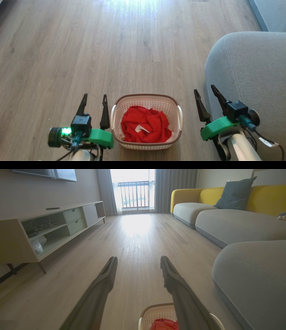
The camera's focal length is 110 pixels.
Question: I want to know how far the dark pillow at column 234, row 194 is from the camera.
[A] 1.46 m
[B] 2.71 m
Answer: A

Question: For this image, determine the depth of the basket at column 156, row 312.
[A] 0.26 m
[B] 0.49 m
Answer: B

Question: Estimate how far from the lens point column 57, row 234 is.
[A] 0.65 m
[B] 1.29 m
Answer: B

